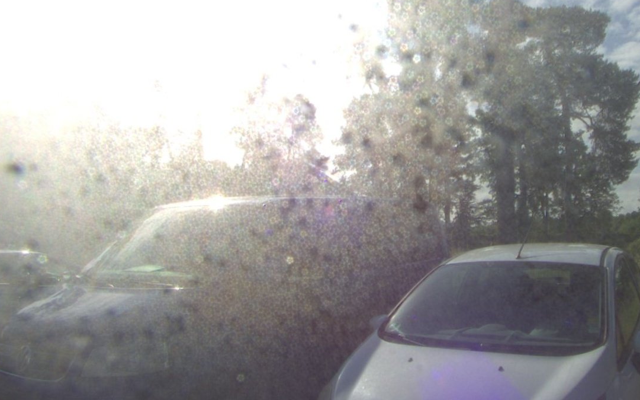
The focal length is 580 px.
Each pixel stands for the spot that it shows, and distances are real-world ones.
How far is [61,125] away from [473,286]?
24.9m

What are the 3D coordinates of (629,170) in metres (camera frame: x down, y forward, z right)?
(-2.16, 41.24, 22.71)

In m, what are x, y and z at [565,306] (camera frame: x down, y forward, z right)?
(0.89, 4.87, 2.16)

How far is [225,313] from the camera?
389 cm

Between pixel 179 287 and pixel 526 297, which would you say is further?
pixel 526 297

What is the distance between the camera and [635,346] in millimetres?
3135

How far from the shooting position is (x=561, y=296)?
4923mm

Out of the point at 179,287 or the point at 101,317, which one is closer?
the point at 101,317

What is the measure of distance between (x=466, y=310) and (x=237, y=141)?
66117mm

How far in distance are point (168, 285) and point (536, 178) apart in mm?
57448

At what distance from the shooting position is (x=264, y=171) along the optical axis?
225 feet

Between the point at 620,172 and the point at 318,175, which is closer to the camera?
the point at 620,172

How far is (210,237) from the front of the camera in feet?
19.3

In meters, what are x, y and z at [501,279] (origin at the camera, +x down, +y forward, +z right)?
(0.59, 4.38, 1.41)

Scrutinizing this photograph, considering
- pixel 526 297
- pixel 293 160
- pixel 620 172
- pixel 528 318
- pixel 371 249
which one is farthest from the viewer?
pixel 293 160

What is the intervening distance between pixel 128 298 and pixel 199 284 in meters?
0.45

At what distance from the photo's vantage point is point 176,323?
362cm

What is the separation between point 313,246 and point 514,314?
1878 millimetres

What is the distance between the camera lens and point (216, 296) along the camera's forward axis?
12.7ft

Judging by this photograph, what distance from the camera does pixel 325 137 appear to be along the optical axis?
62167mm

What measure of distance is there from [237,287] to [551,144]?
42.4 meters

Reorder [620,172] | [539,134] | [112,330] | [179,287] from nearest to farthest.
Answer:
[112,330] → [179,287] → [620,172] → [539,134]

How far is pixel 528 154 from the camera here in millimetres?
53287
